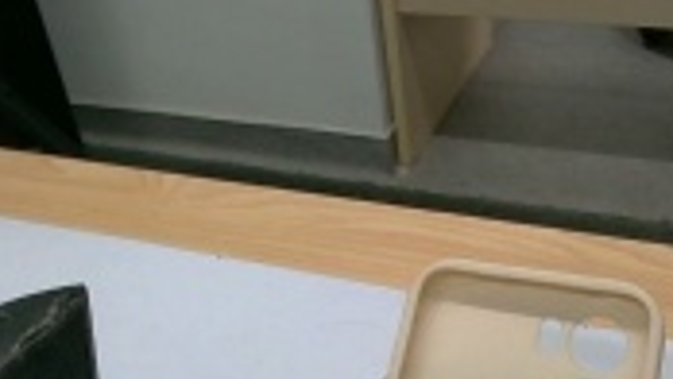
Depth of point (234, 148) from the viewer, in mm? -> Around 1857 mm.
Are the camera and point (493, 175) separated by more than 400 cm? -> no
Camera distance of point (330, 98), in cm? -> It's 168.2 cm away.
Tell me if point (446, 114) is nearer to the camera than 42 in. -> no
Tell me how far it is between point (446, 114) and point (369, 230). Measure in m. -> My estimate is 1.409 m.
